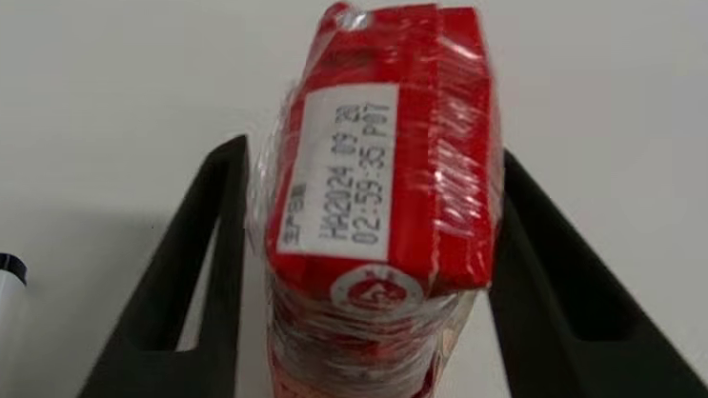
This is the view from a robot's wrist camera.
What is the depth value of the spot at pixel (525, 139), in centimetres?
19.4
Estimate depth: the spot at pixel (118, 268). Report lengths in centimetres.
15.9
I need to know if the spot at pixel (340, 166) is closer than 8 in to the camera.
yes
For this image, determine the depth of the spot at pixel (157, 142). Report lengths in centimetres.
18.2
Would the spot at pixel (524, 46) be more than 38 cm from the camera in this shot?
no
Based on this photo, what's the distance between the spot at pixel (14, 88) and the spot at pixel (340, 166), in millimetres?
154
